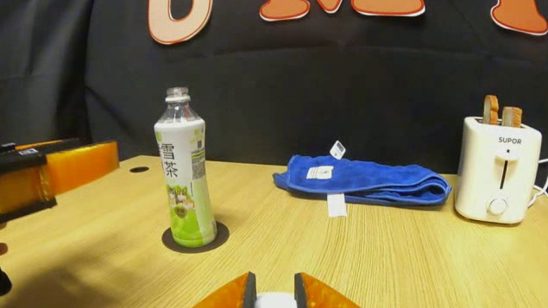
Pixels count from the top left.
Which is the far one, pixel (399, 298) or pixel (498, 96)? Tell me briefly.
Pixel (498, 96) is further.
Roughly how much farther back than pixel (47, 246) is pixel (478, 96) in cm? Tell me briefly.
Roughly 15.8cm.
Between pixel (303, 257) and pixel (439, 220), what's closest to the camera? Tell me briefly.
Pixel (303, 257) is closer to the camera.
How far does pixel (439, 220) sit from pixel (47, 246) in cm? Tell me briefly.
Approximately 60.2cm.
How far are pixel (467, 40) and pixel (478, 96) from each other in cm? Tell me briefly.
Close to 13.3cm.
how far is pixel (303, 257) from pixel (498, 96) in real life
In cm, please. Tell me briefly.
It's about 52.9cm.
